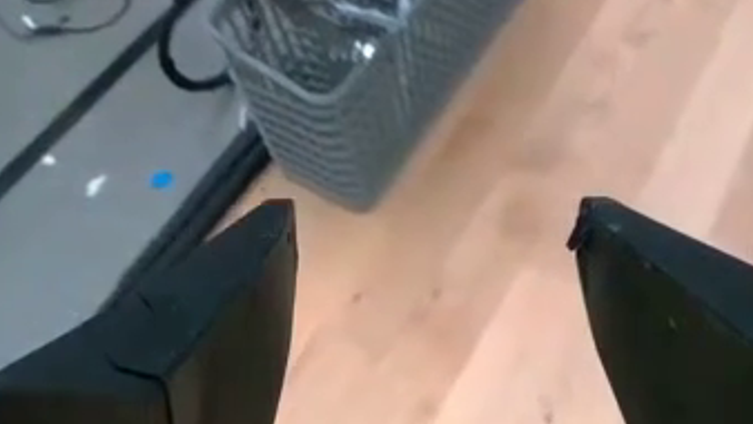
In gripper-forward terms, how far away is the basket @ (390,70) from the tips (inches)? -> 13.6 inches more.
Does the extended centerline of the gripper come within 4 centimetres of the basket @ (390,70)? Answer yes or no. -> No
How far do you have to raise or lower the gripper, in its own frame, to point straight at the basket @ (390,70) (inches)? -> Move 2.9 inches down.
